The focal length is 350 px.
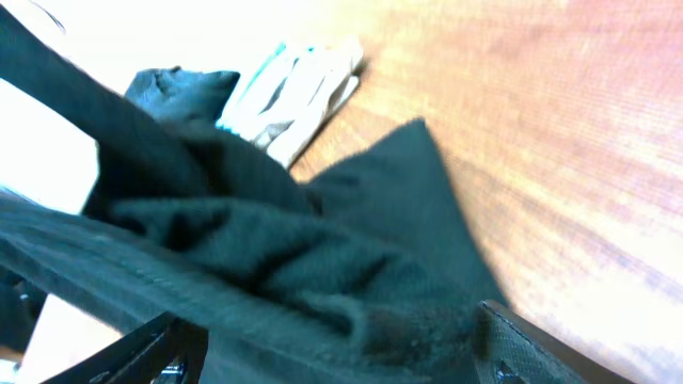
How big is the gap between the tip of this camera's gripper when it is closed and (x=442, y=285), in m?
0.095

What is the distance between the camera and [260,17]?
673 millimetres

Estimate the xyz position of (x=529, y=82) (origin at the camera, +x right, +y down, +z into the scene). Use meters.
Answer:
(0.131, -0.074, 0.236)

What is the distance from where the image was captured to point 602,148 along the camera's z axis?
0.182m

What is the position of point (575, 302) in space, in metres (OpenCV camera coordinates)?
(0.105, 0.050, 0.152)

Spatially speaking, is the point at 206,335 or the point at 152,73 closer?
the point at 206,335

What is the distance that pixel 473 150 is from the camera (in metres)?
0.233

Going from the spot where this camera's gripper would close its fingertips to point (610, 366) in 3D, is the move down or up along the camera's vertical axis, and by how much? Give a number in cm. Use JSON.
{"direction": "down", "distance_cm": 3.4}

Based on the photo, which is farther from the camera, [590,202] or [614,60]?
[614,60]

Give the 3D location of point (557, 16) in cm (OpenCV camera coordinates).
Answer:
(16.3, -13.0, 25.5)

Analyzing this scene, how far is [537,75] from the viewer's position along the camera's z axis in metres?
0.236

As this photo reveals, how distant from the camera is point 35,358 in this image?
0.494m

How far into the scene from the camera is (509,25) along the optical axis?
28.2 cm

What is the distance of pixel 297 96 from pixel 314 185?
0.120m

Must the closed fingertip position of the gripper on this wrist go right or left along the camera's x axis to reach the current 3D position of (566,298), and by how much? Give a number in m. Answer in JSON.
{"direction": "right", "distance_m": 0.103}

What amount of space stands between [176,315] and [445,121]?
0.235 metres

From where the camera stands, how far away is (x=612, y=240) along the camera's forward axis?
15.7cm

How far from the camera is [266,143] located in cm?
35.8

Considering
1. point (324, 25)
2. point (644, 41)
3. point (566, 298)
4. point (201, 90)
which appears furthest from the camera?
point (324, 25)

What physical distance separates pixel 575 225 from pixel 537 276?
1.26 inches

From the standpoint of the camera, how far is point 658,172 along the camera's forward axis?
0.161 meters

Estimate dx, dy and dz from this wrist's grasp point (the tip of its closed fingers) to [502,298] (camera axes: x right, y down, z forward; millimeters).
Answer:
(80, 18, 74)

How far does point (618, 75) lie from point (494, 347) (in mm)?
202

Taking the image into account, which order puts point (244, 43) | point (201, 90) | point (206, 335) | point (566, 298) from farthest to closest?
1. point (244, 43)
2. point (201, 90)
3. point (566, 298)
4. point (206, 335)

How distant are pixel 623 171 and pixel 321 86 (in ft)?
0.871

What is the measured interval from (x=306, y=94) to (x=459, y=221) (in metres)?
0.222

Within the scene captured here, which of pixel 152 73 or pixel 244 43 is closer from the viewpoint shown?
pixel 152 73
